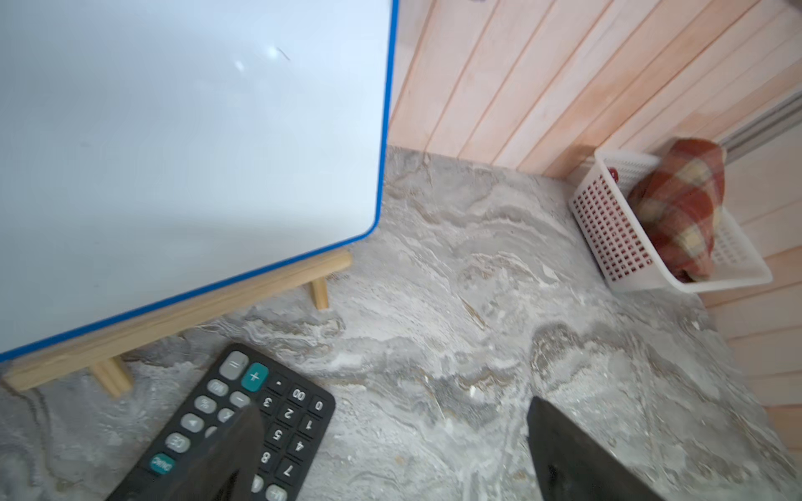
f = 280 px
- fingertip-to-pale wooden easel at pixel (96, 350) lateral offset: Left: 0.192 m.
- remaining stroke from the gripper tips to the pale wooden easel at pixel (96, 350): 0.073 m.
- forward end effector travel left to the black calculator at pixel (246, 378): 0.117 m.
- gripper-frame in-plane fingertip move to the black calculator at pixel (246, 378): Left: 0.132 m, down: 0.118 m.
